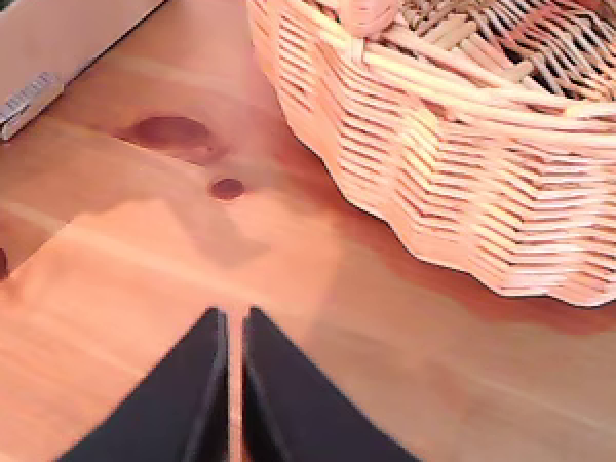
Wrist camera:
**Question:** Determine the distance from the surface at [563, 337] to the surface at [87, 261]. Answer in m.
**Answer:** Somewhere around 0.186m.

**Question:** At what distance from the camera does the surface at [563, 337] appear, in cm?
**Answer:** That's 35.1cm.

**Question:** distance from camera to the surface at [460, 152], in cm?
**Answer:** About 27.2cm from the camera.

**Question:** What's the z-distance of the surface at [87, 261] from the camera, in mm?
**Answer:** Depth: 378mm.

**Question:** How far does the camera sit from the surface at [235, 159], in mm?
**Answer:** Its depth is about 400mm.

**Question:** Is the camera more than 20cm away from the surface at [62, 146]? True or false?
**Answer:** true

